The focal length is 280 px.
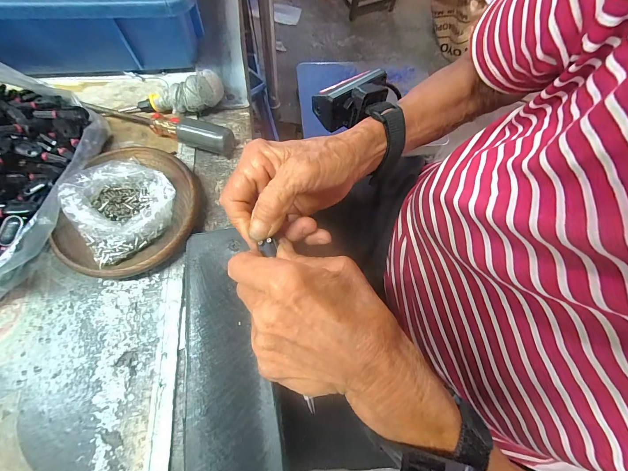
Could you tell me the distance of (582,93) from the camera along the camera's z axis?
17.9cm

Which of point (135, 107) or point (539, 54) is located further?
point (135, 107)

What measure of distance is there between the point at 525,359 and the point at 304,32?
153.2cm

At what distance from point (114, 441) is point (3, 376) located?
94 millimetres

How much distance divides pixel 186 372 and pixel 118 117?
0.828ft

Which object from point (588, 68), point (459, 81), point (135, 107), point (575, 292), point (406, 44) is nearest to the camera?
point (575, 292)

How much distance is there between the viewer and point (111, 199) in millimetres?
235

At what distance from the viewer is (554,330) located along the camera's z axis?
0.17m

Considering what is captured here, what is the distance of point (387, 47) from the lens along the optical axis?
1.31 meters

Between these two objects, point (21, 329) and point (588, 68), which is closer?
point (588, 68)

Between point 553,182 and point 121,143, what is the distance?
1.155ft

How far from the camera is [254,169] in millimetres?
195

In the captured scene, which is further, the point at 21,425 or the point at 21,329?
the point at 21,329

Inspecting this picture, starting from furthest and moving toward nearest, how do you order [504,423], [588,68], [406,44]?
[406,44] → [504,423] → [588,68]

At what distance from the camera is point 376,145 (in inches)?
9.21

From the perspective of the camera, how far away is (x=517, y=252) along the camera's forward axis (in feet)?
0.61

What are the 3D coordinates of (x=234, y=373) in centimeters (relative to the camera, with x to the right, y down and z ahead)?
(-5.6, 9.6, 19.8)

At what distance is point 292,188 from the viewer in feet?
0.60

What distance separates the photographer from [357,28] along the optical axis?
134.2 centimetres

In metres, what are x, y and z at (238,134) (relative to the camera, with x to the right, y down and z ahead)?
(-0.077, -0.103, 0.290)

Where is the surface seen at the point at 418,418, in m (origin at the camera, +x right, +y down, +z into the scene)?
(0.053, 0.093, 0.144)

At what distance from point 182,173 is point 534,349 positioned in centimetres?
29.6

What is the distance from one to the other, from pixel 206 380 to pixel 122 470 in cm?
7.3
